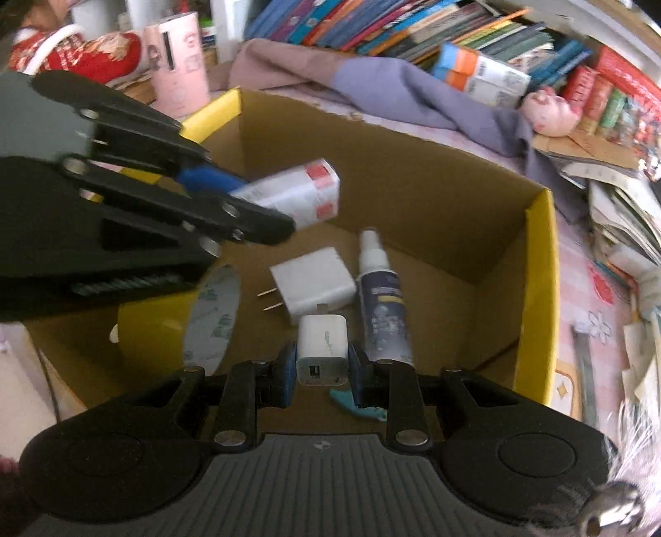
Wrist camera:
The picture puts the surface at <127, 262> at a depth of 0.066 m.
Of the surface at <523, 239> and the white charger at <322, 347>, the shallower in depth is the white charger at <322, 347>.
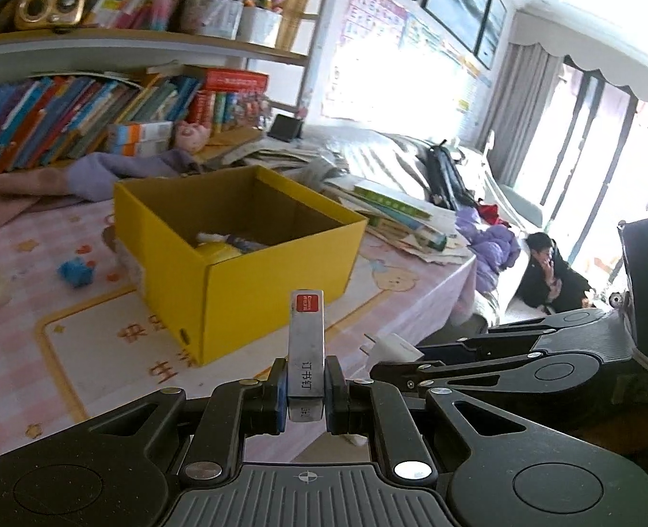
The picture puts the thin white staple box at <306, 346> at a depth of 0.135 m.
Of the surface at <584, 210> and the surface at <385, 30>, the shallower in depth is the surface at <385, 30>.
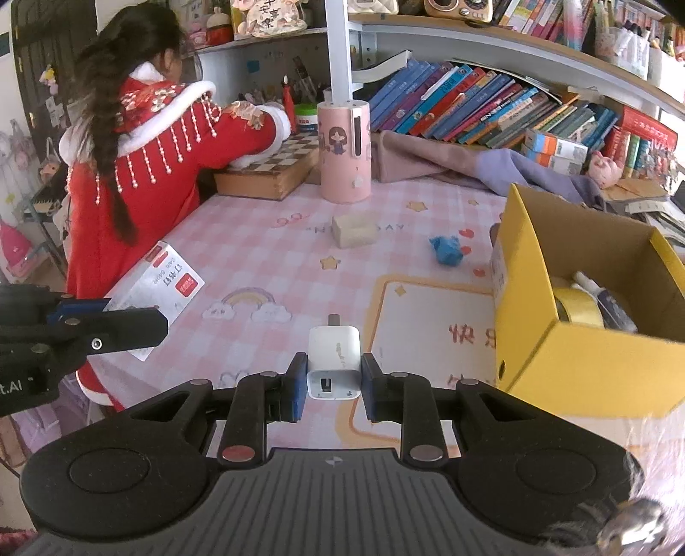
The picture puts the surface at <467, 207> at a depth of 0.499 m.
Of the surface at <479, 352> and the white USB charger at <334, 362>, the shallower in depth is the white USB charger at <334, 362>.
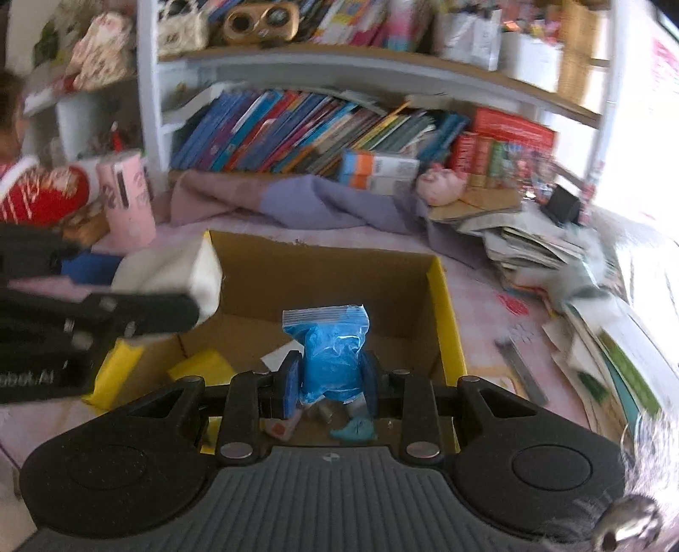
The picture puts the pink cup at <127, 198> at a depth of 0.421 m.
Of the yellow cardboard box at <444, 297> and the surface at <465, 256>, the shallower in depth is the yellow cardboard box at <444, 297>.
